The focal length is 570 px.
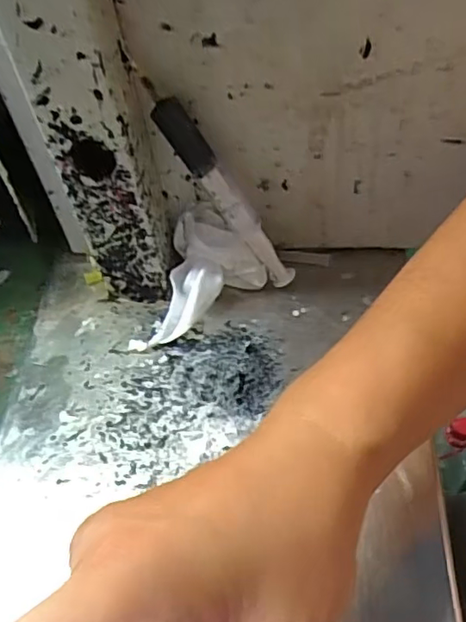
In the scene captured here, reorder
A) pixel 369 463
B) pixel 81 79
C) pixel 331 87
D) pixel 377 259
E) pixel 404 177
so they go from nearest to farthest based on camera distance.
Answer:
pixel 369 463, pixel 81 79, pixel 331 87, pixel 404 177, pixel 377 259

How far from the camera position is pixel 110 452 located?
11.84 inches

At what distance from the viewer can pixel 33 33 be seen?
0.271 meters

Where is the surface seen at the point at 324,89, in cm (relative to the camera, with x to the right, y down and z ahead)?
(5.0, -10.9, 31.6)

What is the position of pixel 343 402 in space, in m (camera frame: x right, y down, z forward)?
(0.037, 0.031, 0.183)

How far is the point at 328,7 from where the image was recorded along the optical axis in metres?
0.290

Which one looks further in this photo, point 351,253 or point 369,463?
point 351,253

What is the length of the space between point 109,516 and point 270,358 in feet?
0.629

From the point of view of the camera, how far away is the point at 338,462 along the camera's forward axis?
0.168 metres

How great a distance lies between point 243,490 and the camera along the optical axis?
15.3 centimetres

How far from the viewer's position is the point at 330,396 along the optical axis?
0.186 m

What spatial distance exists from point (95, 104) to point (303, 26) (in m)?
0.105

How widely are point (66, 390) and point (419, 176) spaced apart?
0.240 m

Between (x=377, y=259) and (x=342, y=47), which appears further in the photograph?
(x=377, y=259)

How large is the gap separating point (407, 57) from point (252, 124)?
0.086 m

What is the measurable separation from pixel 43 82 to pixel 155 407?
0.520 feet

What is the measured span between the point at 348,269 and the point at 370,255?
0.067 feet

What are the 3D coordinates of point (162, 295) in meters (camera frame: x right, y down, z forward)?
(-0.042, -0.006, 0.373)

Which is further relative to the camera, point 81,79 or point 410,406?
point 81,79

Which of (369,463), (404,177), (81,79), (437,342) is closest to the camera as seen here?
(369,463)

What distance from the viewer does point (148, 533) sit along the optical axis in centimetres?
13.8

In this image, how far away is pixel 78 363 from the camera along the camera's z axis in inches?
13.62

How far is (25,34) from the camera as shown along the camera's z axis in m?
0.272
